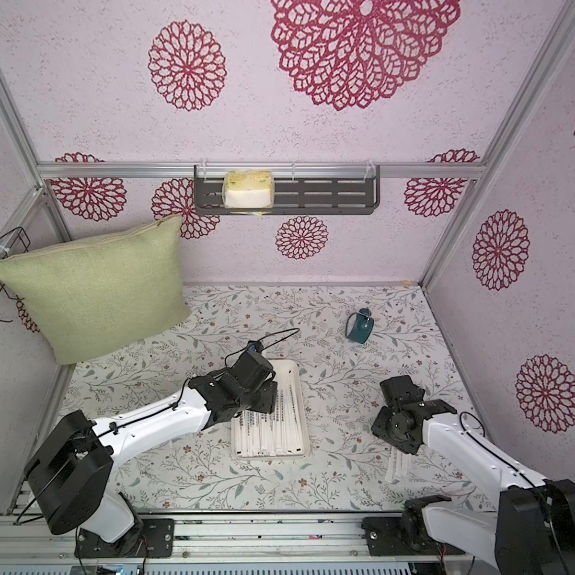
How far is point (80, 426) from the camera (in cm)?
45.4
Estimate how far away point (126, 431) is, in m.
0.48
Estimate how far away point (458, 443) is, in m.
0.54
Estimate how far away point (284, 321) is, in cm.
114.6
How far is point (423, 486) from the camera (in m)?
0.82
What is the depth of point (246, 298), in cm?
120.8
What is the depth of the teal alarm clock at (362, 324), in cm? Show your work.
True size: about 10.3 cm
Edges: (357, 341), (368, 308)
Size in pixels = sqrt((368 - 357)^2 + (341 - 308)^2) = 35 px
Focal length: about 360 px
Depth = focal length * true size / size in pixels = 360 * 10.3 / 35 = 105.9 cm
